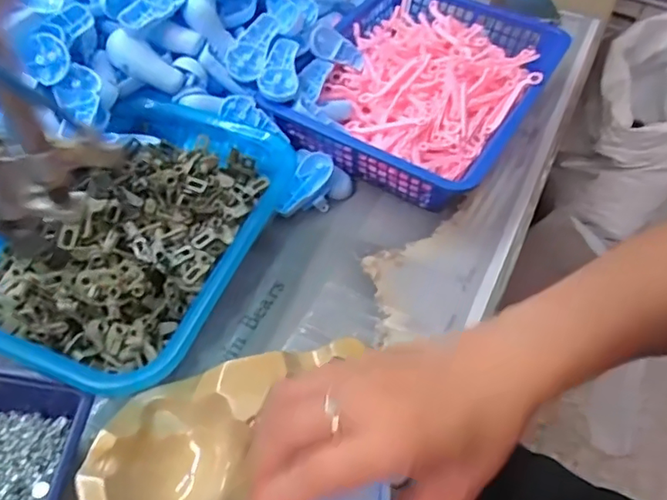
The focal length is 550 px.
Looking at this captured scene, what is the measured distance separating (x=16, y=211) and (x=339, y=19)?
1.552 feet

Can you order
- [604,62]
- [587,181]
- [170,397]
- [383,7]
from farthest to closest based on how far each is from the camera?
[587,181] > [604,62] > [383,7] > [170,397]

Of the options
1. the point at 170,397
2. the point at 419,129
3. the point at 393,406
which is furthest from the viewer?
the point at 419,129

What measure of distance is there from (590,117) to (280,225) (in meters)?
0.832

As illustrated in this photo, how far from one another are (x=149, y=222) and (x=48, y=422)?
0.156m

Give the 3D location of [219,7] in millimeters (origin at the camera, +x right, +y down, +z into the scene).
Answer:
(-106, -224, 508)

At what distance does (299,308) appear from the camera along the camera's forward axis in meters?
0.430

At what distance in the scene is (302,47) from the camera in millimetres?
536

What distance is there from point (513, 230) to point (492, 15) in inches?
10.35

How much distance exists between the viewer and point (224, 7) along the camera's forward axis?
510 millimetres

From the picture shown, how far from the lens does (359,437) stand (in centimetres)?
23.4

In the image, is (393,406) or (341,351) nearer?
(393,406)

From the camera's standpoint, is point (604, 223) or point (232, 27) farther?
point (604, 223)

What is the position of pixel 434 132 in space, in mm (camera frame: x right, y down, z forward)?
(92, -108, 516)

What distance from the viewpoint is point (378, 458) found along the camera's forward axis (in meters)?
0.231

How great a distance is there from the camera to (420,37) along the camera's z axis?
0.575 meters

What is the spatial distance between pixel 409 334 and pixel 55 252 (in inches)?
10.49

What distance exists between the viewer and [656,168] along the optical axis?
3.962 ft

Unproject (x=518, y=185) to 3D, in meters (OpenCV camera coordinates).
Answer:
(0.179, -0.062, 0.548)

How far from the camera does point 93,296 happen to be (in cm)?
36.1

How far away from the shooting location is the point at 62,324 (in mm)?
357

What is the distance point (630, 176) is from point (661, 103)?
27.3 cm

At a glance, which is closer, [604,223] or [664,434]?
[664,434]
